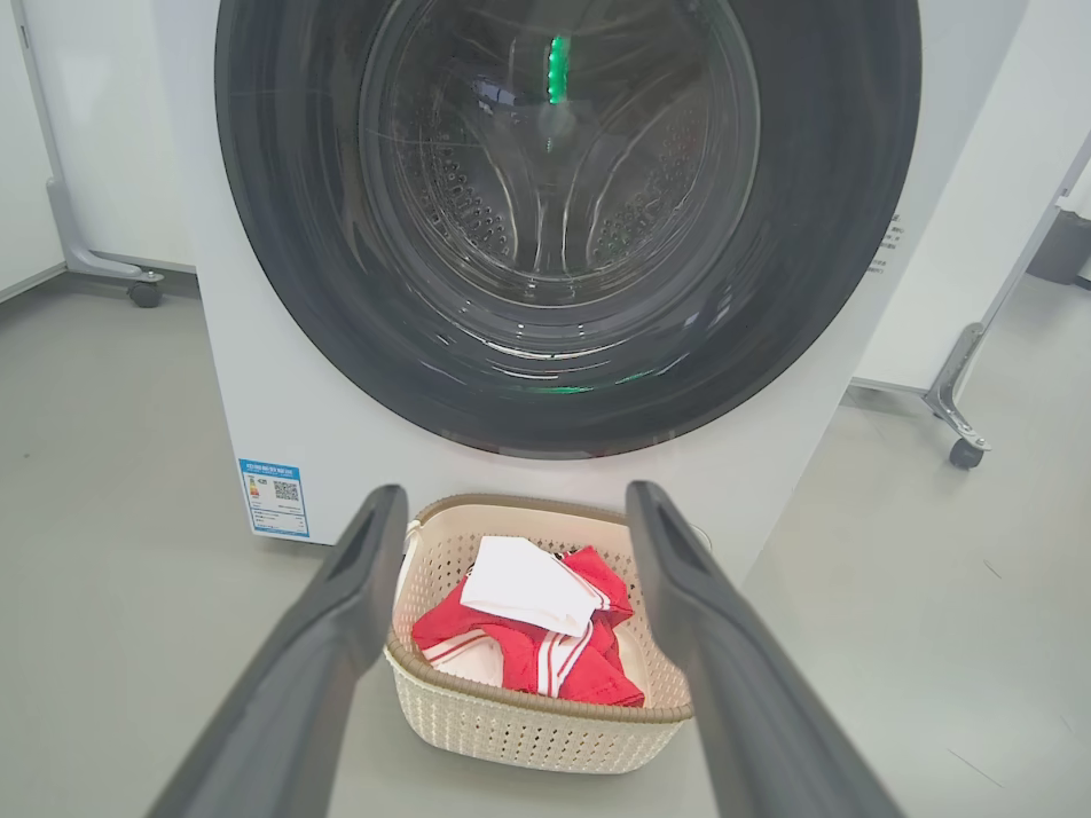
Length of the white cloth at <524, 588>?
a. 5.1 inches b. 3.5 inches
a
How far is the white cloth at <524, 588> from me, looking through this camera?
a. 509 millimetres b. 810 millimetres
a
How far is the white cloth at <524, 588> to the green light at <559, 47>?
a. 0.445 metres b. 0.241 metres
a
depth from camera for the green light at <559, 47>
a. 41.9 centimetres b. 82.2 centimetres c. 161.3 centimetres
a
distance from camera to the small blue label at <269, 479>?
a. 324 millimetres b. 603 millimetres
b
